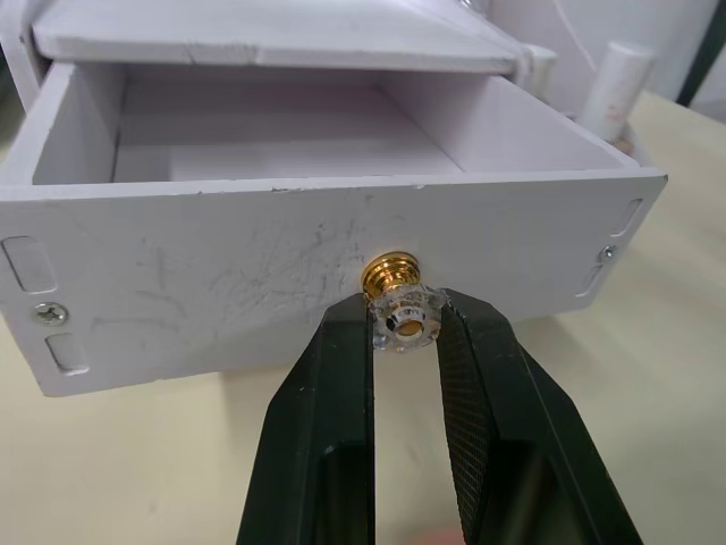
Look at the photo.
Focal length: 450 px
### How far into the scene is the spot at pixel (499, 274), counting from the camera?
(A) 4.5 inches (B) 2.5 inches
A

### quick q: the spot at pixel (31, 252) under 1.5 inches from the cam?
(A) Yes (B) No
B

### Would you say the spot at pixel (171, 529) sits under 10 inches away from the camera?
(A) Yes (B) No
A

### Is the spot at pixel (416, 177) further away from the camera than the spot at pixel (504, 344)?
(A) No (B) Yes
B

### What's the distance between the spot at pixel (499, 274) and the spot at pixel (31, 252)?
(A) 8.0 inches (B) 3.9 inches (C) 1.9 inches (D) 16.3 inches
B

### What depth does the camera see the spot at pixel (38, 254) at?
(A) 1.4 inches (B) 3.0 inches
B

### Find the depth of the spot at pixel (18, 173).
(A) 3.0 inches (B) 1.4 inches
A

